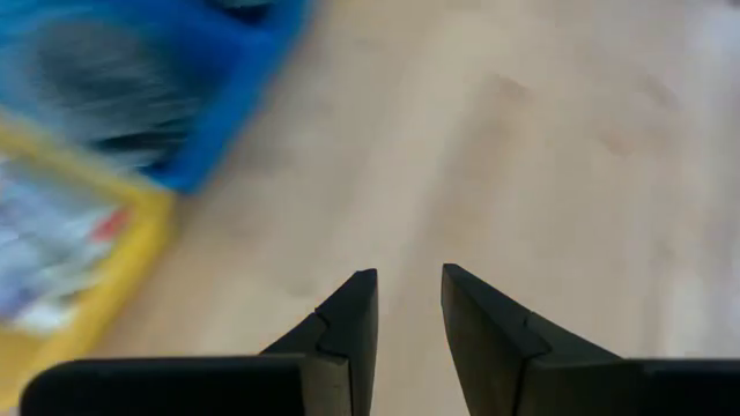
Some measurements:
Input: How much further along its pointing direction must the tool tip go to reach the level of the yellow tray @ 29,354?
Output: About 5.7 centimetres.
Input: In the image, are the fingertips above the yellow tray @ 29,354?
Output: Yep.
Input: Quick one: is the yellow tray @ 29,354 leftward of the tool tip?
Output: Yep.
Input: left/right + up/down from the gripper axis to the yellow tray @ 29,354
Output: Left: 18.7 centimetres and down: 7.9 centimetres.
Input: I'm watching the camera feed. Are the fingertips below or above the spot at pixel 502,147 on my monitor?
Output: Below.
